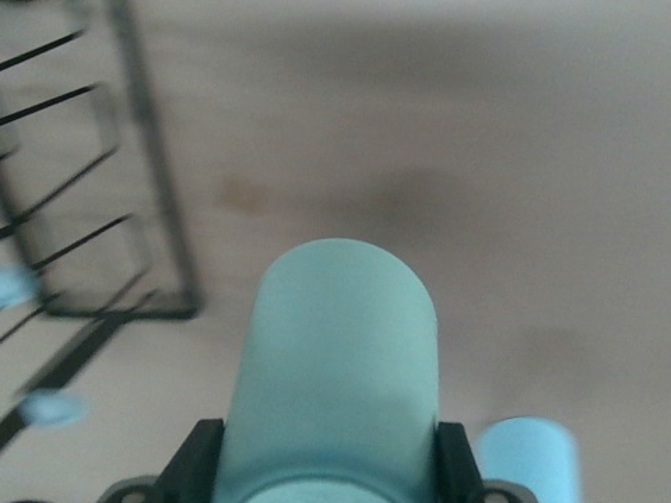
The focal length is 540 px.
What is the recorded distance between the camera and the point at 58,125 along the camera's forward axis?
0.37 metres

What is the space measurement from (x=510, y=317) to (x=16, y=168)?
36.5 cm

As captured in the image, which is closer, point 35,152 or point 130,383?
point 35,152

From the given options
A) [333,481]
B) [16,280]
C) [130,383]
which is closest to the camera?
[333,481]

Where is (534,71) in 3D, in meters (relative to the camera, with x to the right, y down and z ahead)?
(0.114, -0.103, 0.301)

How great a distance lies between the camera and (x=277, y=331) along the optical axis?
0.502 feet

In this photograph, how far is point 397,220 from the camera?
359 millimetres

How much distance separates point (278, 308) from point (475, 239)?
224mm

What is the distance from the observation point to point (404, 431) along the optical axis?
126mm

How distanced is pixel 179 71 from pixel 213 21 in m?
0.04

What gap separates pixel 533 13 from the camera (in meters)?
0.29

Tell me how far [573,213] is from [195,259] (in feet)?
0.87

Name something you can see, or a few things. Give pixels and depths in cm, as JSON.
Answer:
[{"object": "mint green cup", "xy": [327, 401], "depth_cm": 12.7}]

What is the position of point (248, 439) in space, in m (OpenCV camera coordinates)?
(-0.020, 0.044, 0.127)

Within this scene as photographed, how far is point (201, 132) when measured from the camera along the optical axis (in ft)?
1.17

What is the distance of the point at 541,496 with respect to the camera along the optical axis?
1.180 feet

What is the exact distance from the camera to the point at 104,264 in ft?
1.37

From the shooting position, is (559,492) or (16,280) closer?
(16,280)
